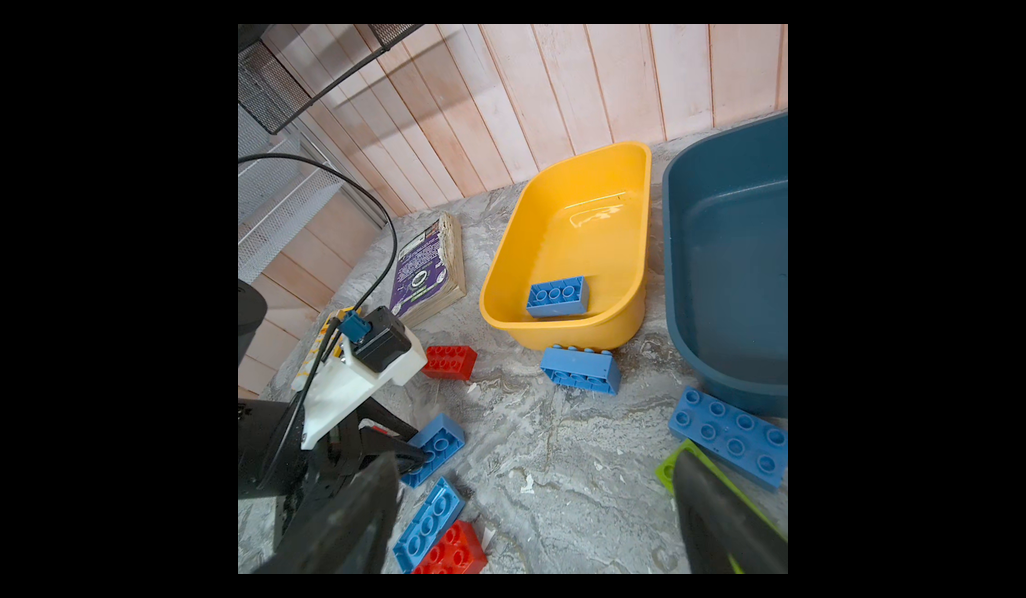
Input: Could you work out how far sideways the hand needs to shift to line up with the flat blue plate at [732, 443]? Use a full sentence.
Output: In the left-right direction, the flat blue plate at [732, 443] is displaced from the claw by 12.6 cm to the right.
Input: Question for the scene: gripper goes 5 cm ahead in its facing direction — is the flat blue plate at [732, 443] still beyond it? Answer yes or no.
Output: Yes.
